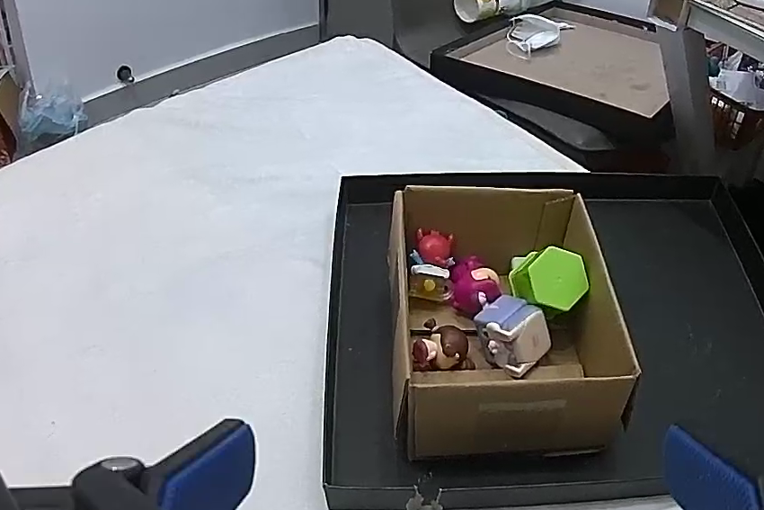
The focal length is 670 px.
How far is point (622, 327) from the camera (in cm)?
44.6
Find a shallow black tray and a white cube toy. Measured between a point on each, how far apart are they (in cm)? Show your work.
Shallow black tray: pixel (731, 316), depth ~ 59.4 cm
White cube toy: pixel (515, 335), depth ~ 48.9 cm
Offset in the image plane ~ 21.5 cm
Depth offset = 59.4 - 48.9 = 10.5 cm
Straight-line distance = sqrt(offset in the image plane**2 + depth offset**2) = sqrt(21.5**2 + 10.5**2) = 23.9 cm
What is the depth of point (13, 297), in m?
0.55
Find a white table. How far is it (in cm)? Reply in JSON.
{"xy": [111, 262], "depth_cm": 59.4}
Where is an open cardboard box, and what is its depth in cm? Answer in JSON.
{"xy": [515, 415], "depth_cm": 42.2}
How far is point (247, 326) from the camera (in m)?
0.55
